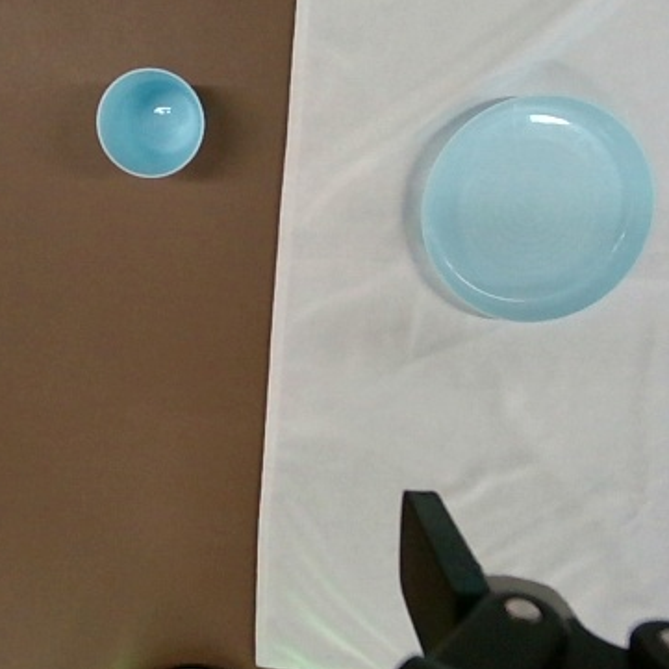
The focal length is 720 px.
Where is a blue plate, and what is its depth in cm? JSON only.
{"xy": [538, 188], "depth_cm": 58.4}
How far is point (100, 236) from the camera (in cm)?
61.0
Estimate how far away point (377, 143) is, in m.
0.586
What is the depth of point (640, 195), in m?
0.582
